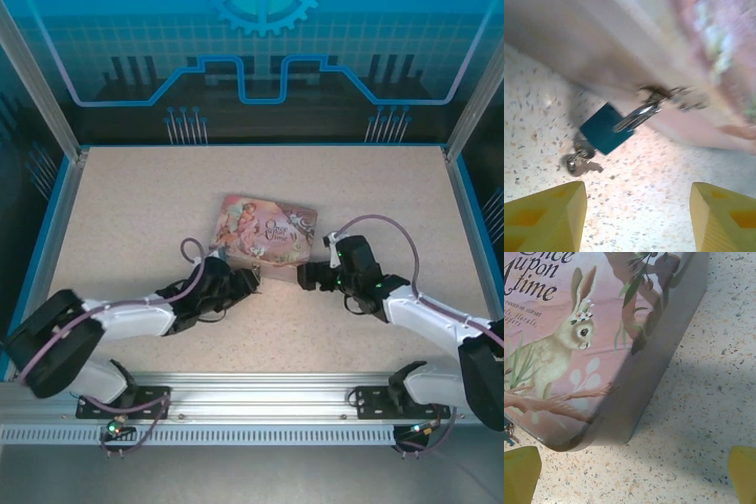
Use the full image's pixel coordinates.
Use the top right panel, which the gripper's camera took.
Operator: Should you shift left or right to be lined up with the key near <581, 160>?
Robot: Left.
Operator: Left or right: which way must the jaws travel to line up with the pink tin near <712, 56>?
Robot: Right.
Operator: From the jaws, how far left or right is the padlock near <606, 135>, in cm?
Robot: 1.8 cm to the left.
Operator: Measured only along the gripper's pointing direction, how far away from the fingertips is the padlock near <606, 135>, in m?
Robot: 0.041 m.
